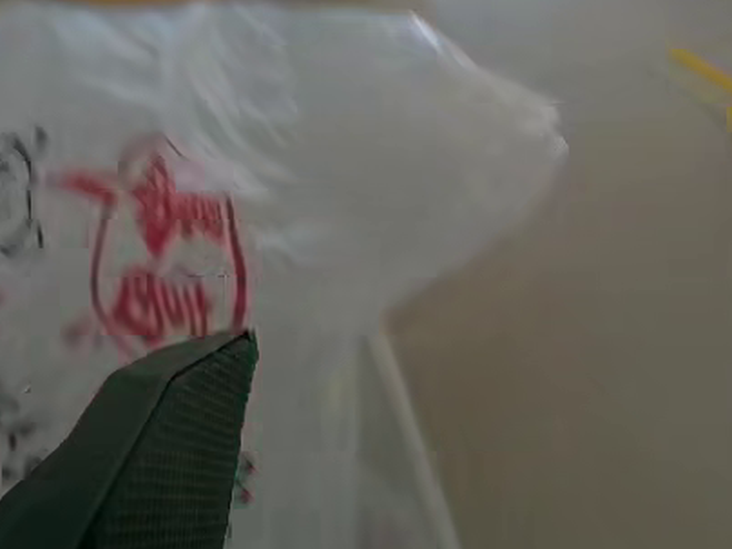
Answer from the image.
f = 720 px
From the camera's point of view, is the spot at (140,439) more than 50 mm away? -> yes
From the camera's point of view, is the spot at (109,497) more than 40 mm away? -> yes
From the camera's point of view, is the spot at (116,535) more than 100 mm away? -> no
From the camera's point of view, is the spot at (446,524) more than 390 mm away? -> no
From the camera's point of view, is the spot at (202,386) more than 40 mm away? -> yes
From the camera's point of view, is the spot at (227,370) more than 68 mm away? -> yes
